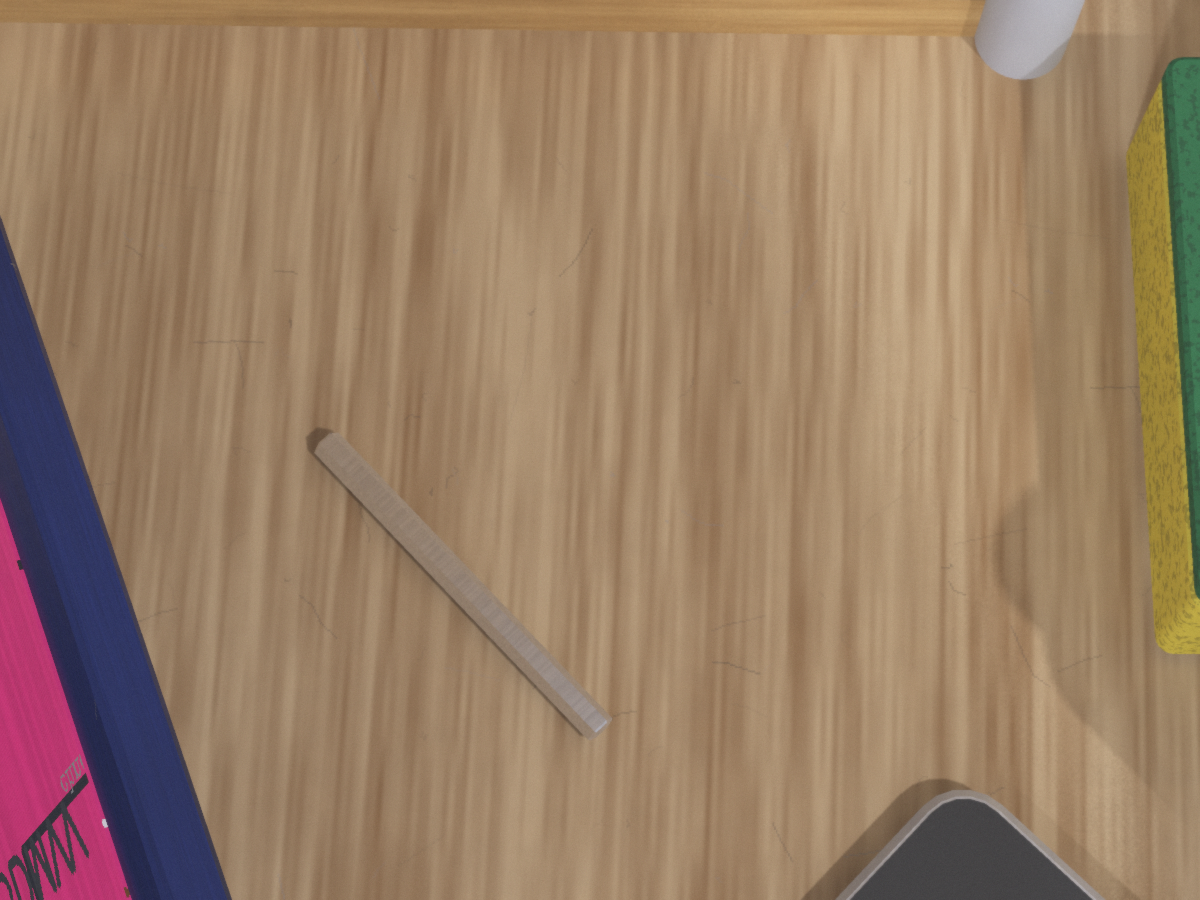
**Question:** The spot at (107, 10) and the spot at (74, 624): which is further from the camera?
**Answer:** The spot at (107, 10)

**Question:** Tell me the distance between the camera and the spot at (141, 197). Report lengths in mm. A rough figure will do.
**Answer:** 556 millimeters

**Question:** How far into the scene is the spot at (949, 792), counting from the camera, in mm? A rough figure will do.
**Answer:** 515 millimeters

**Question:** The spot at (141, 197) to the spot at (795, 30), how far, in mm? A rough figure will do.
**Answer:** 134 millimeters

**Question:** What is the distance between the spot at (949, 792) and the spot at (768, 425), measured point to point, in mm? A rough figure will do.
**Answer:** 79 millimeters

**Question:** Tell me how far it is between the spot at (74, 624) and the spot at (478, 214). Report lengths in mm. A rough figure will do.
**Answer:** 246 millimeters

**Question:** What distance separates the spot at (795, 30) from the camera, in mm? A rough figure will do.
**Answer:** 568 millimeters

